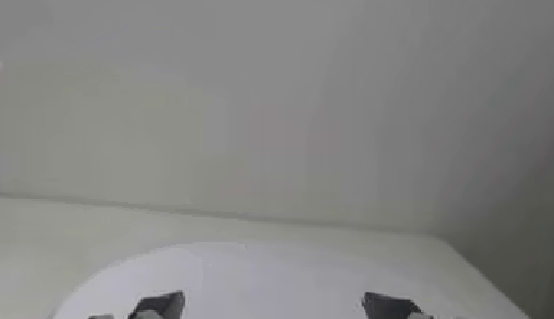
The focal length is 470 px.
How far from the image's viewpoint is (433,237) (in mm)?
664

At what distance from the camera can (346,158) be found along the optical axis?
2.099 ft

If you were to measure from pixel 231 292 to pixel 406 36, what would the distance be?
389 mm

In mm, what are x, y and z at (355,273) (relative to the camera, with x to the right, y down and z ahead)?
(77, 113, 465)

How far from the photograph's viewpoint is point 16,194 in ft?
2.061

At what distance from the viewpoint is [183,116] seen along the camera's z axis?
61.8 cm

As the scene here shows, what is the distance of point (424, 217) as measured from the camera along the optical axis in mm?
663

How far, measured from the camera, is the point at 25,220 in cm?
54.6

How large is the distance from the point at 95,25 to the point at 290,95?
26.0cm

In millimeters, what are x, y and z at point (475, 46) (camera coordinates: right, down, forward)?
(249, -141, 616)

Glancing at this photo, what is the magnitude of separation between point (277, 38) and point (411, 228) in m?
0.318

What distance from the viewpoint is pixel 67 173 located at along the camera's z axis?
0.626 metres

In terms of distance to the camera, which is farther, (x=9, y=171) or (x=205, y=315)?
(x=9, y=171)

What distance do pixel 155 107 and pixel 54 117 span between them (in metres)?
0.135

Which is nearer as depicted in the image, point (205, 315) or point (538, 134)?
point (205, 315)

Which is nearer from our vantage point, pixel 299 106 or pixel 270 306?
pixel 270 306

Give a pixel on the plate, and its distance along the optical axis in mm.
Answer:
[263, 269], 457 mm

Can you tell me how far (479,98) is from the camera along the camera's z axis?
63.1 cm
